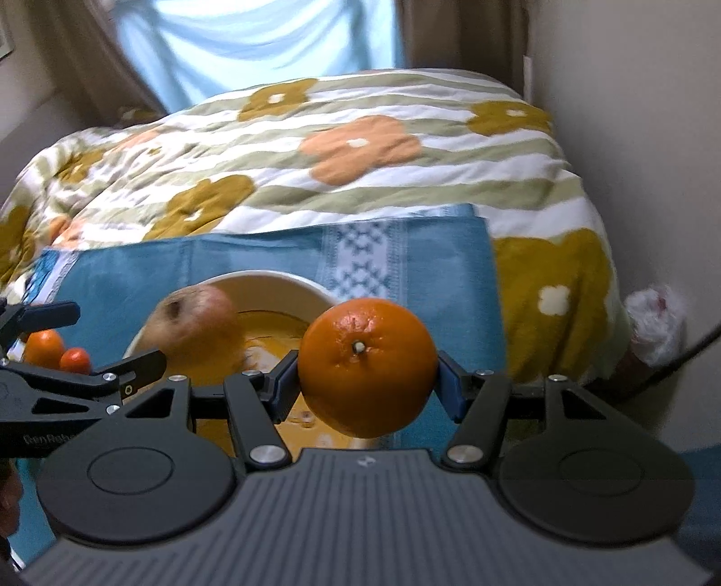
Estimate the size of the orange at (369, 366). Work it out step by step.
Physical size ≈ 5.2 cm
Edges: (301, 389), (434, 345)
Apparent size = √((434 - 301)² + (389 - 345)²) = 140 px
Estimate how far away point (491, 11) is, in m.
0.888
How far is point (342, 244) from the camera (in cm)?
29.5
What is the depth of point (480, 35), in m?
0.981
